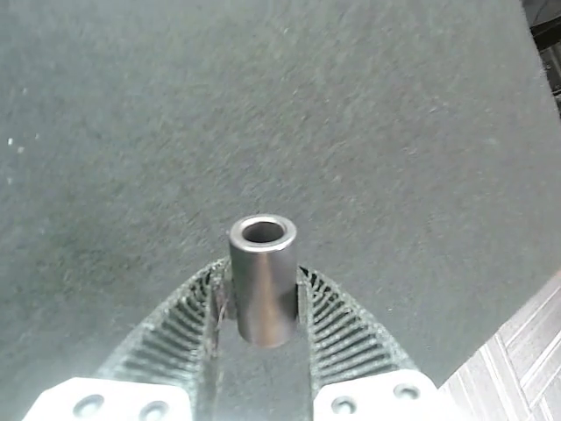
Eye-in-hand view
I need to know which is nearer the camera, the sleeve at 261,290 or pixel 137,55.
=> the sleeve at 261,290
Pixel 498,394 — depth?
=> about 123.9 cm
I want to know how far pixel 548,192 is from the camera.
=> about 33.2 cm
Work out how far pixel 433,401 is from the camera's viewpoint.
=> about 7.4 cm
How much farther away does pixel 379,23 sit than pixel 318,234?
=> about 5.0 cm
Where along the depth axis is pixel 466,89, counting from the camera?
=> about 29.7 cm
